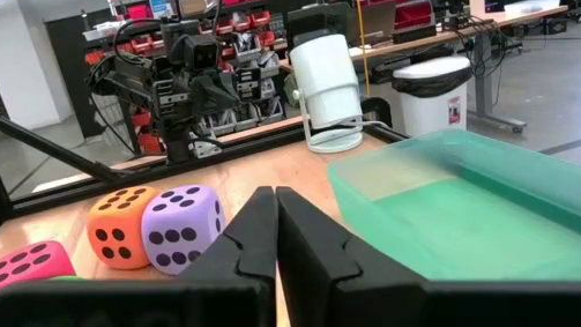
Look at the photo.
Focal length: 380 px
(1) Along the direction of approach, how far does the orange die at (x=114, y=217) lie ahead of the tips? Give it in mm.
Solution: Approx. 281mm.
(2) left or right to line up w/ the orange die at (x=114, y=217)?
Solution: Left.
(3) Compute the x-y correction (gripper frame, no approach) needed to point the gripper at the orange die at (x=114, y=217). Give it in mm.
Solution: Left 152mm / down 184mm.
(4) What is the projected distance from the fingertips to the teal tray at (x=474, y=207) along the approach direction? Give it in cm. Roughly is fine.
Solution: Approx. 27cm.
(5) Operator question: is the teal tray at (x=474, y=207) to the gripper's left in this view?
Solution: No.
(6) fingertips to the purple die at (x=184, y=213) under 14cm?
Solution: No.
